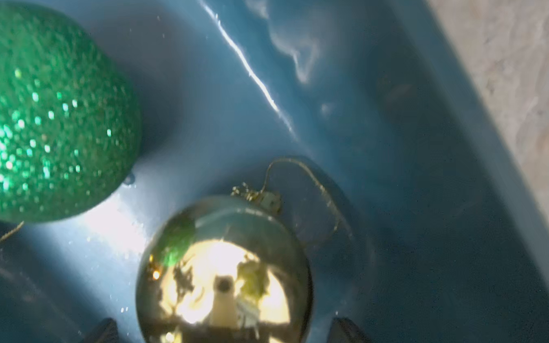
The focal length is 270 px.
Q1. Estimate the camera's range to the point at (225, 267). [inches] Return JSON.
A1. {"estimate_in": 3.1}

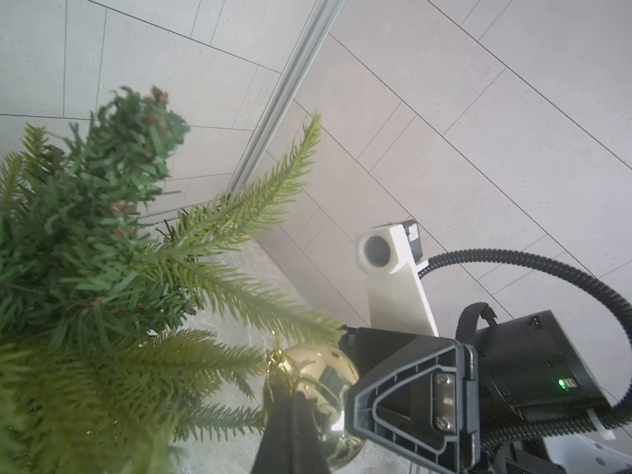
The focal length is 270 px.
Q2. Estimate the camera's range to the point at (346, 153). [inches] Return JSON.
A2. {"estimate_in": 23.3}

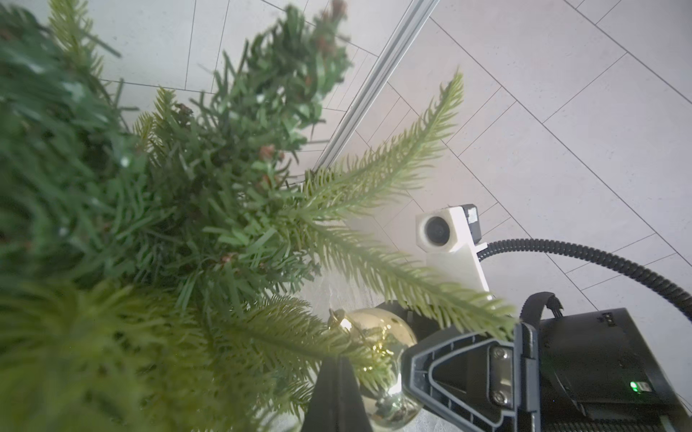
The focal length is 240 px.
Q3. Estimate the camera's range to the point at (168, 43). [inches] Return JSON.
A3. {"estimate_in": 11.2}

